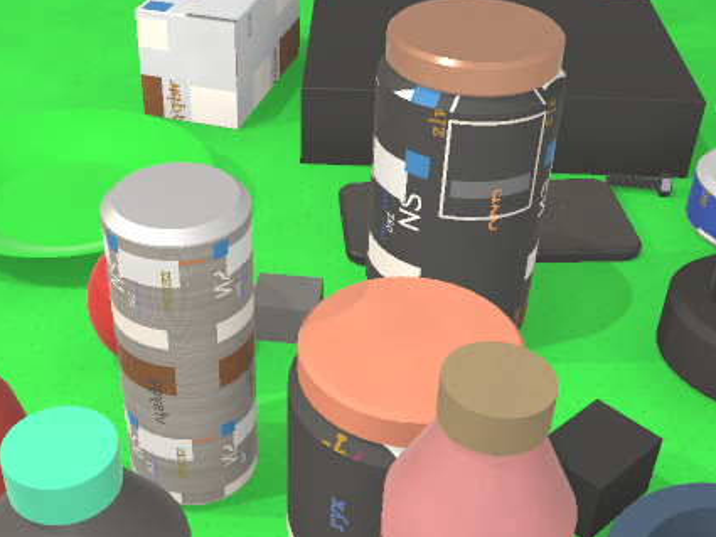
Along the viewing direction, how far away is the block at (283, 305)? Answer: 496 mm
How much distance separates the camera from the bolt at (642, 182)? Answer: 631 mm
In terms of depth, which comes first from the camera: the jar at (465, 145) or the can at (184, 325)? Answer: the can
